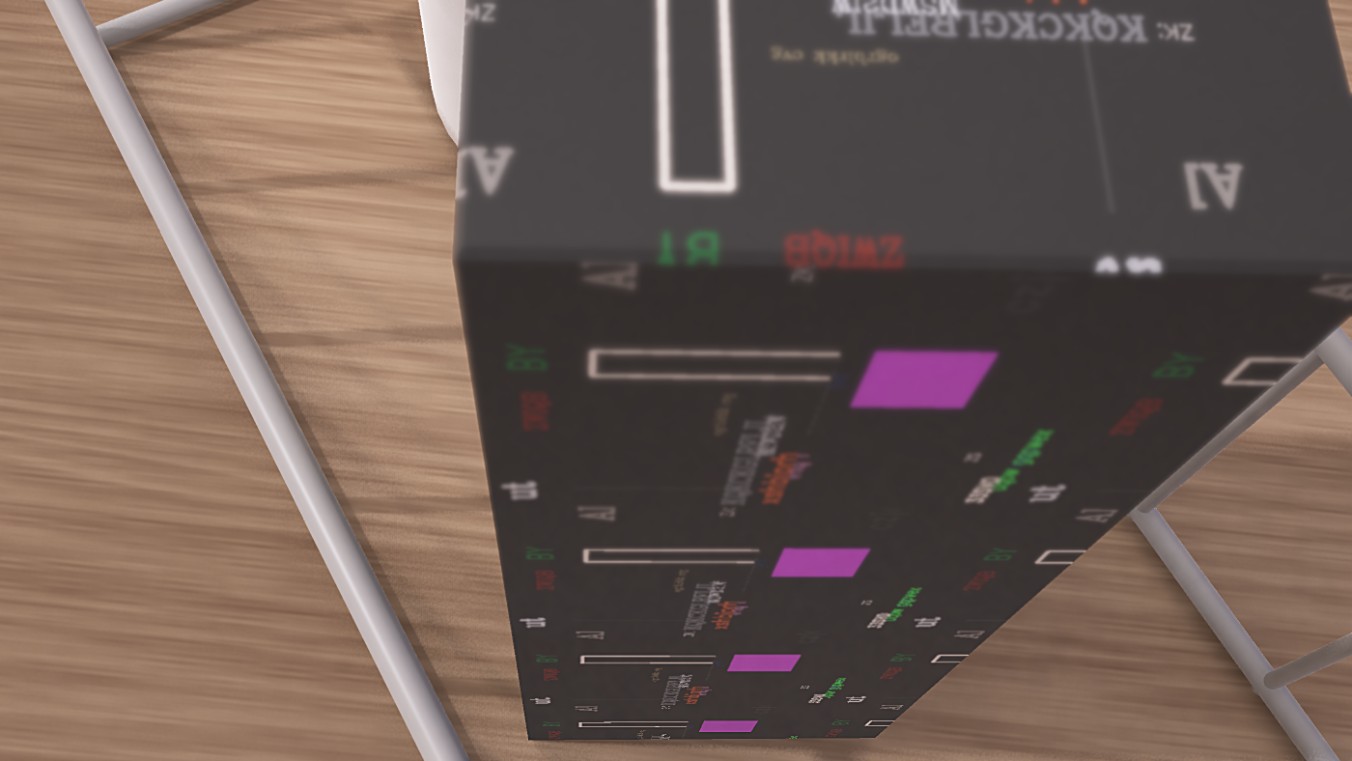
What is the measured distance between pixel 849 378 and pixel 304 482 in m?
0.118

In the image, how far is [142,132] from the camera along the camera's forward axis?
0.800 feet

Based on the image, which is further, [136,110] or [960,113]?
[136,110]

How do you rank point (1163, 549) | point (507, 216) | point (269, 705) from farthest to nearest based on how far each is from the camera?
point (1163, 549)
point (269, 705)
point (507, 216)

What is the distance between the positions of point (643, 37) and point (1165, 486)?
0.749ft

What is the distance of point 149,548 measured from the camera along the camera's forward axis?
0.312 metres

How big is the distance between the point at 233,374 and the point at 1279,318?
0.535 ft

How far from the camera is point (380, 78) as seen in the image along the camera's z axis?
36.5 cm

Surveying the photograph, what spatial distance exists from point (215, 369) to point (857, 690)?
0.167 m

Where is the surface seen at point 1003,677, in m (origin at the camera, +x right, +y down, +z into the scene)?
(0.072, 0.065, 0.313)

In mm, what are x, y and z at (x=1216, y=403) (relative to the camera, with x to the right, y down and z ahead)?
(52, 2, 136)

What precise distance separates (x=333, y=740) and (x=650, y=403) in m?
0.193

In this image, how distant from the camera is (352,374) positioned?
1.088 ft

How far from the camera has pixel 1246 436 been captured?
34.1 cm

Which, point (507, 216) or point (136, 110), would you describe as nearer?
point (507, 216)

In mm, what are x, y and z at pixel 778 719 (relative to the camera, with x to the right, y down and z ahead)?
(20, 68, 284)

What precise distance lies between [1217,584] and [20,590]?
265 mm

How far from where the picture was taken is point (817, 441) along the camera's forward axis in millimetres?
144

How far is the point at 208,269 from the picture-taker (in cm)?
23.4

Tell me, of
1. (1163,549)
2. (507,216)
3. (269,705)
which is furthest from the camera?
(1163,549)

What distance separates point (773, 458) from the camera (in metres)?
0.148

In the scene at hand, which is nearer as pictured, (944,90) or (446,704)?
(944,90)

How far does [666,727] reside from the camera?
290 mm
